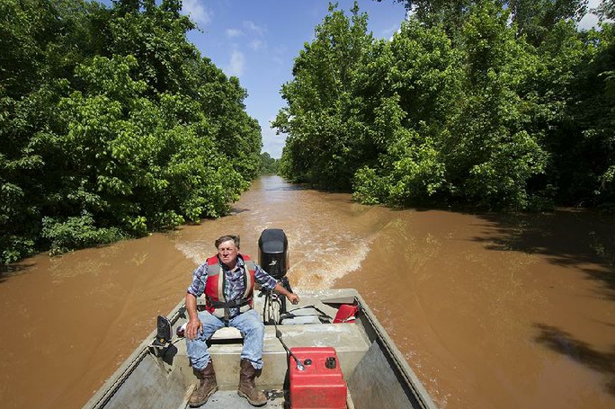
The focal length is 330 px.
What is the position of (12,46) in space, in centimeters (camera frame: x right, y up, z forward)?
(-702, 375, 760)

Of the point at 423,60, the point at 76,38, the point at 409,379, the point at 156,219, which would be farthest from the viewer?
the point at 423,60

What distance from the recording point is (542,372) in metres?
4.09

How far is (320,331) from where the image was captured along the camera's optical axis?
12.1ft

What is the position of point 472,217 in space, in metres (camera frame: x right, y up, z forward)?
(6.38, -0.55, 13.16)

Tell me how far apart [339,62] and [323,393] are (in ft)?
86.3

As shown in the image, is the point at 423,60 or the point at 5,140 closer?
the point at 5,140

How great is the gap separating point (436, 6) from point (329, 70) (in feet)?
32.9

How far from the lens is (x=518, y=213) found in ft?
44.7

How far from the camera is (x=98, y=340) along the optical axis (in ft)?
15.7

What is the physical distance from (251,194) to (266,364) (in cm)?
2568

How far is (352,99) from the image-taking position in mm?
20417

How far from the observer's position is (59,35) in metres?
12.4

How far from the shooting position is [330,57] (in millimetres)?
25144

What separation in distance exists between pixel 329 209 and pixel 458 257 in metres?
9.13

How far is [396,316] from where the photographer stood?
5.63 meters

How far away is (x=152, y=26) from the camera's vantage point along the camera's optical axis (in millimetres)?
12397

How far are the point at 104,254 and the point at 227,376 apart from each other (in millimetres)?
7436

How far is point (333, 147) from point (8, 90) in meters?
18.4

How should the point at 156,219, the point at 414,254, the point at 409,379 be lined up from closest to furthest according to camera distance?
the point at 409,379 → the point at 414,254 → the point at 156,219

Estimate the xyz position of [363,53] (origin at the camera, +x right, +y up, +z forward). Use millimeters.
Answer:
(3237, 8814, 19897)

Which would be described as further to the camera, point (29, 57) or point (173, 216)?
point (173, 216)

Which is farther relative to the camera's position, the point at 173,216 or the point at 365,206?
the point at 365,206
